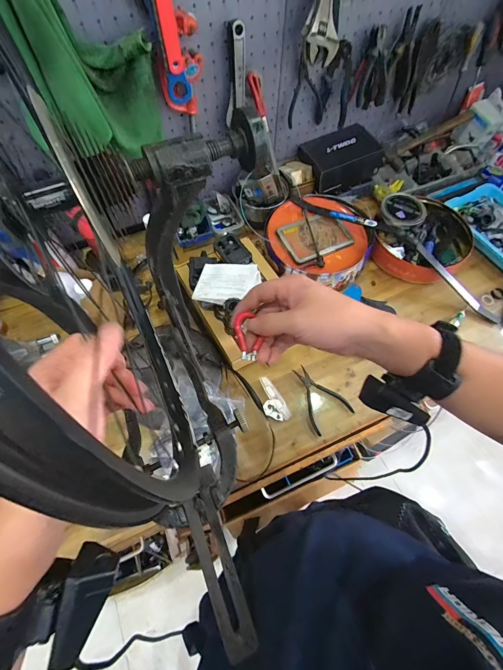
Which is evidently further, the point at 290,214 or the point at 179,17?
the point at 290,214

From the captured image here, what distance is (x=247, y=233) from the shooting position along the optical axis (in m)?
0.975

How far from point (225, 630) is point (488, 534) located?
1.643 meters

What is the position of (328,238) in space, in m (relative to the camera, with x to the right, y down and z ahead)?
(0.213, -0.268, 0.859)

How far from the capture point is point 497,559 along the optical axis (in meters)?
1.330

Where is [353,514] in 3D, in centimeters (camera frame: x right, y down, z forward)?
(13.0, 22.9, 39.7)

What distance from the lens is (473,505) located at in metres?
1.403

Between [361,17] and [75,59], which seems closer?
[75,59]

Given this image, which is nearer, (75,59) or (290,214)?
(75,59)

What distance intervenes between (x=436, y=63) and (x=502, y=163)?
35.7 centimetres

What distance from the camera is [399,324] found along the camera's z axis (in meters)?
0.278

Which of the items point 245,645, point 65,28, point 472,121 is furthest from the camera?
point 472,121

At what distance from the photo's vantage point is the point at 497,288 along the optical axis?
88.5 cm

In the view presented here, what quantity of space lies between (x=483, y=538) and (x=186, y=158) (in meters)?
1.846

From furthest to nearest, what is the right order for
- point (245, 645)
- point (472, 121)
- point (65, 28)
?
point (472, 121) > point (65, 28) > point (245, 645)

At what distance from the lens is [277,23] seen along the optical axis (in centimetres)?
66.3

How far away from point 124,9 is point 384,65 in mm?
613

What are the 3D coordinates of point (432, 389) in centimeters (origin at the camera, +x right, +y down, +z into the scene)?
(17.3, 5.2, 29.6)

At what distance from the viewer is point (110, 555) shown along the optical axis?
22.1 centimetres

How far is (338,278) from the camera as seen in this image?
81.3 cm

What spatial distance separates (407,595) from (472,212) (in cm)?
107.8

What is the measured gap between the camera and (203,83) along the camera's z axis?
702mm

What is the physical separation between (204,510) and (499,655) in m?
0.227
